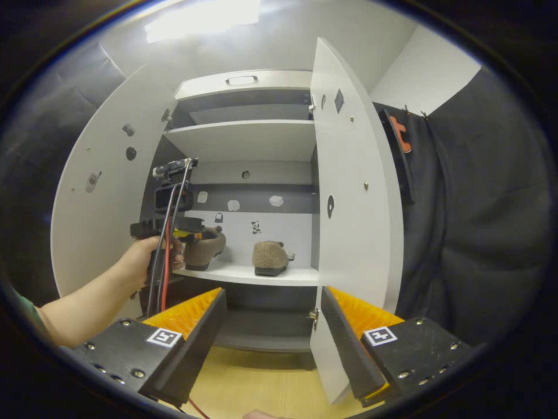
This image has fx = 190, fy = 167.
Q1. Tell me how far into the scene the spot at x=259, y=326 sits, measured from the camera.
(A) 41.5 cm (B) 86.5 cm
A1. (A)

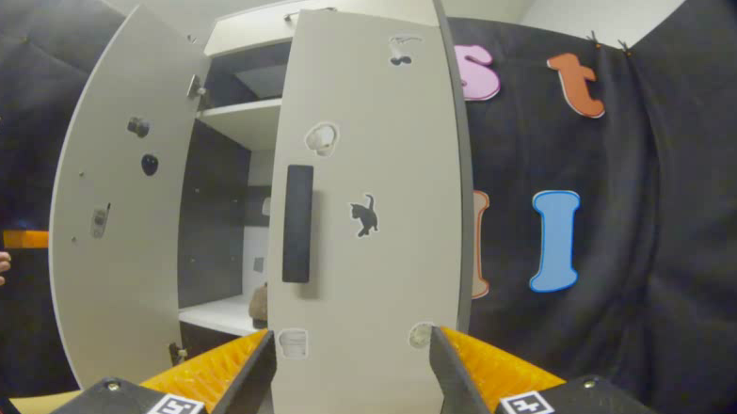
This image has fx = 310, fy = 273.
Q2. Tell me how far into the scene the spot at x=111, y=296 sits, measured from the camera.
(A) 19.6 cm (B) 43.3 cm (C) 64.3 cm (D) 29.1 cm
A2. (D)

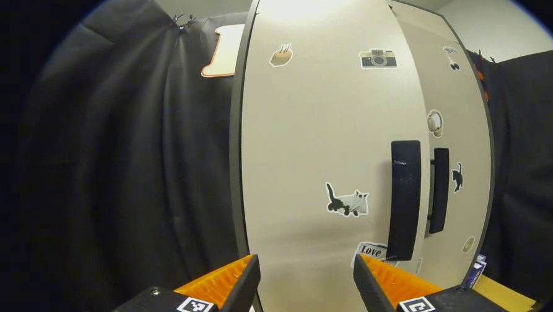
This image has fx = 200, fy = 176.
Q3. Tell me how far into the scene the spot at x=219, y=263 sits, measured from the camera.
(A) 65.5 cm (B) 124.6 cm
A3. (A)

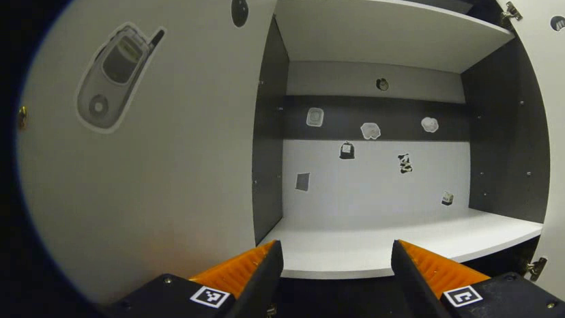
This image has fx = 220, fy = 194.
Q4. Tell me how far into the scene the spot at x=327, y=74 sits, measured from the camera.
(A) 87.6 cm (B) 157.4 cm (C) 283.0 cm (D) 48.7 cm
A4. (D)

